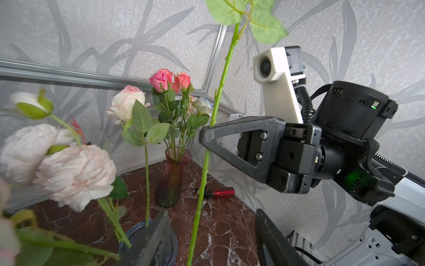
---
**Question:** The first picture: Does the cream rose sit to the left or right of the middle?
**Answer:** Left.

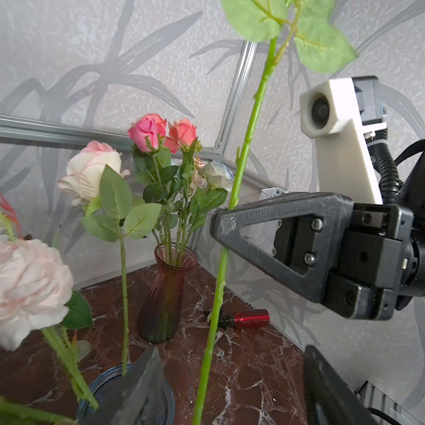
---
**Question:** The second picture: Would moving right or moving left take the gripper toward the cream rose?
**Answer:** Left.

